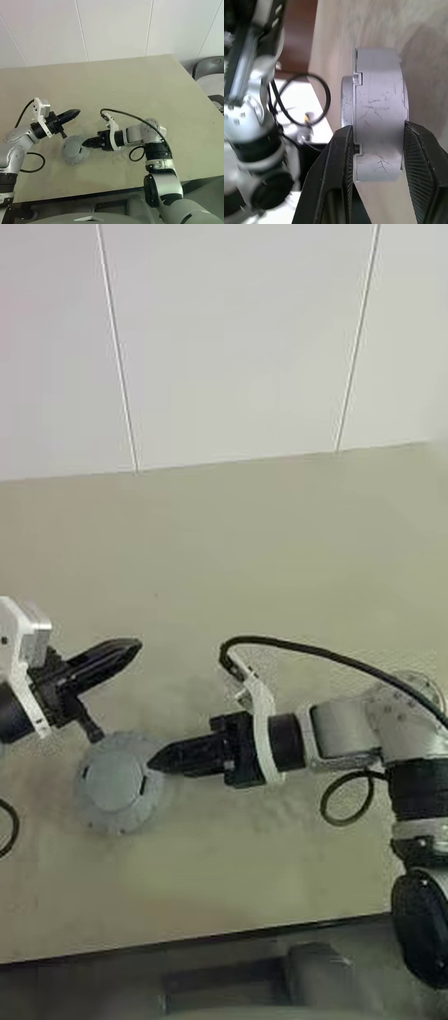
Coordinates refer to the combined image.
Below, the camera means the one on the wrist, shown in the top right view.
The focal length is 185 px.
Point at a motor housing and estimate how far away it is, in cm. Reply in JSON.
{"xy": [379, 112], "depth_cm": 9.1}
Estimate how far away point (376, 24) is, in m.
0.200
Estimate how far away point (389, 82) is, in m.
0.097
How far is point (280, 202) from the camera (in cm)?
25.5
